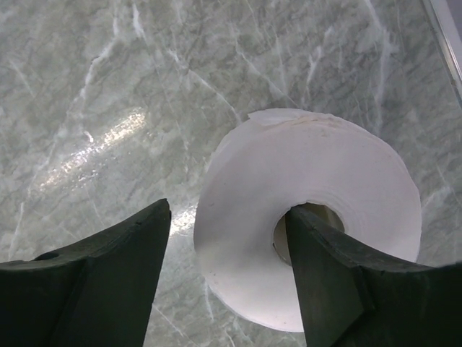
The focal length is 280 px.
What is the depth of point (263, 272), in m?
0.14
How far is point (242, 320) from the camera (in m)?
0.27
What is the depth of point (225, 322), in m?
0.27
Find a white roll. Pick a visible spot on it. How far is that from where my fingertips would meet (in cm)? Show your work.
Where the fingertips would meet: at (226, 207), depth: about 14.9 cm
White roll: at (284, 159), depth: about 12.8 cm
Ahead = object depth - fingertip depth = 12.8 - 14.9 = -2.1 cm
Right of the fingertips: about 2.7 cm
Down from the fingertips: about -2.4 cm
Straight-line distance = sqrt(ahead^2 + right^2 + down^2) = sqrt((-2.1)^2 + 2.7^2 + (-2.4)^2) = 4.2 cm
